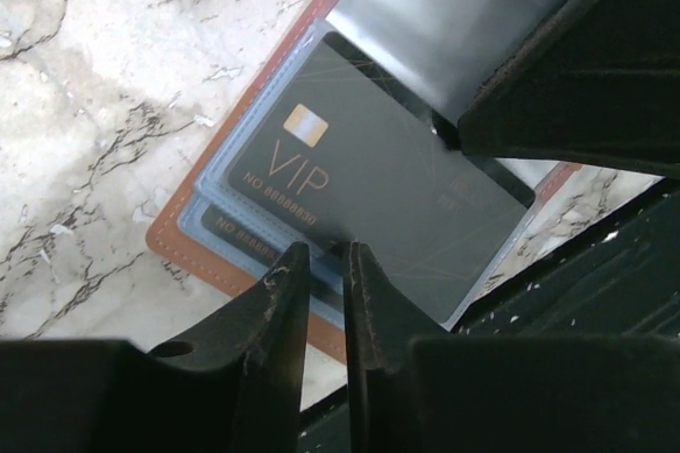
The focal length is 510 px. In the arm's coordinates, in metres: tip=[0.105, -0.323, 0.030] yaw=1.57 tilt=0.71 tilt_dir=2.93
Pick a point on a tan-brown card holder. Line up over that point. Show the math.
Tan-brown card holder: pixel (193, 254)
Spot straight below the gripper: (323, 240)
Gap right in the picture ~ -0.041 m
Gap up in the picture ~ -0.004 m
Picture right, in the arm's axes = (cos(yaw), sin(yaw)) = (cos(1.57), sin(1.57)) = (0.001, 1.000)
Picture up, in the arm's axes = (-sin(yaw), cos(yaw)) = (-1.000, 0.001)
Move = gap right * picture right + gap up * picture up = -0.041 * (0.001, 1.000) + (-0.004) * (-1.000, 0.001) = (0.004, -0.041) m
Goal = tip + move = (0.105, -0.323) + (0.004, -0.041) = (0.109, -0.364) m
Distance to move = sqrt(0.004**2 + (-0.041)**2) = 0.041 m
Lined up before moving (within 0.02 m)? 0.041 >= 0.02, so no
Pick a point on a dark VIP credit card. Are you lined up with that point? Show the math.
Dark VIP credit card: pixel (368, 172)
Spot straight below the gripper: (323, 240)
Gap right in the picture ~ 0.015 m
Gap up in the picture ~ 0.022 m
Picture right, in the arm's axes = (cos(yaw), sin(yaw)) = (cos(1.57), sin(1.57)) = (0.001, 1.000)
Picture up, in the arm's axes = (-sin(yaw), cos(yaw)) = (-1.000, 0.001)
Move = gap right * picture right + gap up * picture up = 0.015 * (0.001, 1.000) + 0.022 * (-1.000, 0.001) = (-0.022, 0.015) m
Goal = tip + move = (0.105, -0.323) + (-0.022, 0.015) = (0.083, -0.308) m
Distance to move = sqrt((-0.022)**2 + 0.015**2) = 0.027 m
Lined up (within 0.02 m)? 0.027 >= 0.02, so no
